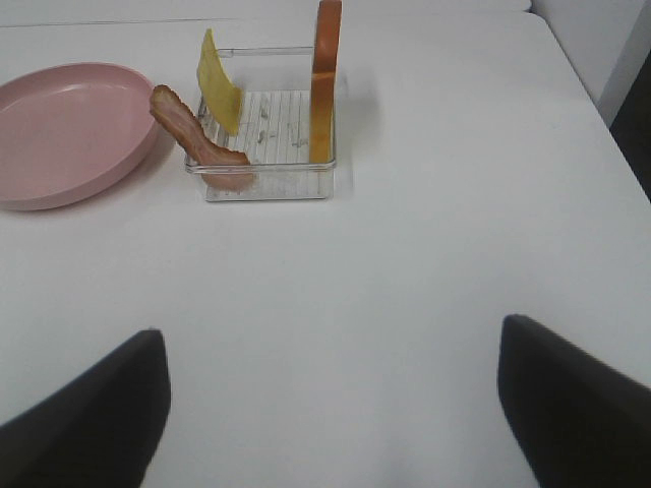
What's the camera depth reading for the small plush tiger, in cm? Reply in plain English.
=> The camera can't see the small plush tiger from here.
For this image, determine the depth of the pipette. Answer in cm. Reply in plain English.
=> I don't see any pipette in this image.
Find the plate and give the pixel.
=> column 66, row 133
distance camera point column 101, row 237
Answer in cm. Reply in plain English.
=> The camera is 45.5 centimetres from point column 101, row 237.
